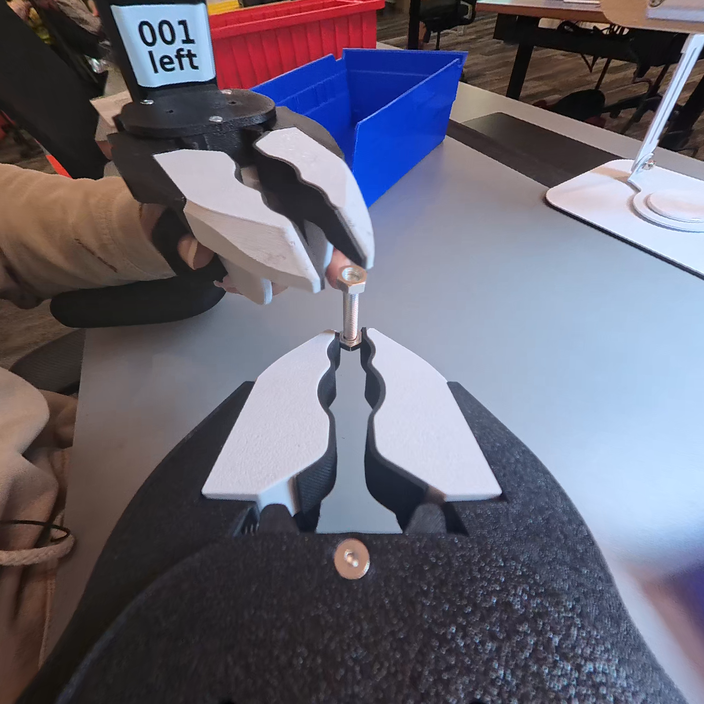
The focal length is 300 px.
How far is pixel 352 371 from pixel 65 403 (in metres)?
0.26

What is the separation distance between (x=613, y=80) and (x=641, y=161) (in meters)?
3.65

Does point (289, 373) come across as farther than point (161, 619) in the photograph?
Yes

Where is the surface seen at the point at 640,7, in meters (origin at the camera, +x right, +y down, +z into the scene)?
(0.245, -0.293, 0.252)

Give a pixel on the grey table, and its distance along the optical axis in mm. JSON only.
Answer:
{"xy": [495, 304], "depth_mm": 271}

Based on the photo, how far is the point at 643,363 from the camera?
22.3 centimetres

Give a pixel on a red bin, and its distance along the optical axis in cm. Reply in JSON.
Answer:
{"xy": [289, 34], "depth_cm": 60.6}

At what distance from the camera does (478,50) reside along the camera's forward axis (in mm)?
3671

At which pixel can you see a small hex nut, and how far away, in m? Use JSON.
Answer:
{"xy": [350, 341], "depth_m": 0.124}

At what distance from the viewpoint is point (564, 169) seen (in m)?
0.40

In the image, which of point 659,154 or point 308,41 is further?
point 308,41

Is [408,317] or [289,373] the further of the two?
[408,317]

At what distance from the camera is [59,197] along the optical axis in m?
0.23

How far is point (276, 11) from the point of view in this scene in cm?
73.7

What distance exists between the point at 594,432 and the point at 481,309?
0.409ft

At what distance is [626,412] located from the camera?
0.668ft

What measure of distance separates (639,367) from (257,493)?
0.28m

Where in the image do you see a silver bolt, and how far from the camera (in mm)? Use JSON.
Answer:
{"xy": [350, 308], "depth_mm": 111}

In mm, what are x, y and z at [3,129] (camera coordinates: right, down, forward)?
(-3843, -2456, 3257)

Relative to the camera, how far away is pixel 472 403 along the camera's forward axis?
87 millimetres

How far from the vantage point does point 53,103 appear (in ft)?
2.61
